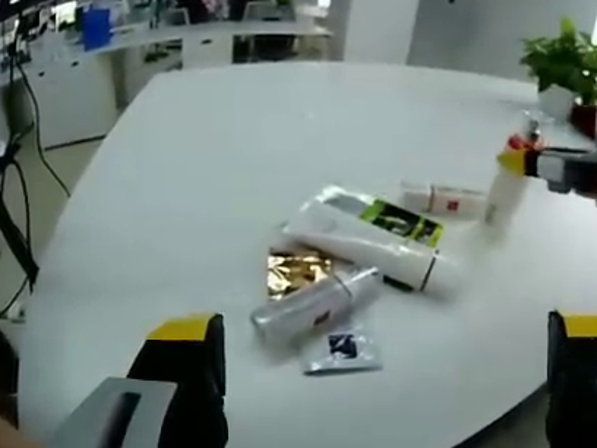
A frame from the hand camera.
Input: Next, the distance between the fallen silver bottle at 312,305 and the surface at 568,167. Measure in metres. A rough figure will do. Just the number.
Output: 0.25
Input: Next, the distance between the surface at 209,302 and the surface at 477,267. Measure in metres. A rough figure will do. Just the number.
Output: 0.28
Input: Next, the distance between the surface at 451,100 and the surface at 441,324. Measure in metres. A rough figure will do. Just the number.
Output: 0.78
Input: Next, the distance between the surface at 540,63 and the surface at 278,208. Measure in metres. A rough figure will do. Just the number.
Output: 0.99
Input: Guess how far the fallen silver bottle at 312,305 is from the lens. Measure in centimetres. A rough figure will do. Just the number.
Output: 24
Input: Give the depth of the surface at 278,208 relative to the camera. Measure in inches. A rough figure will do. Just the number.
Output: 15
